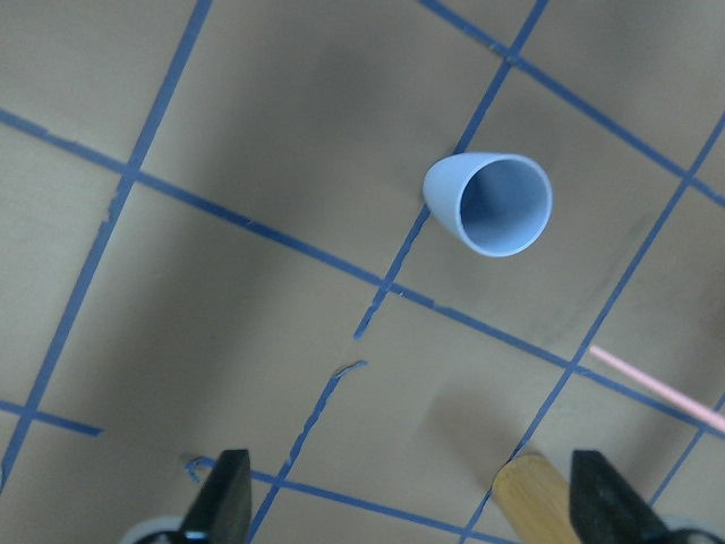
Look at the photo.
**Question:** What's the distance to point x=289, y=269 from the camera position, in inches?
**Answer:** 19 inches

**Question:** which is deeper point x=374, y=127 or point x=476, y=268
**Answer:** point x=476, y=268

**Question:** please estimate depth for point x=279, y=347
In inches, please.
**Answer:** 20 inches

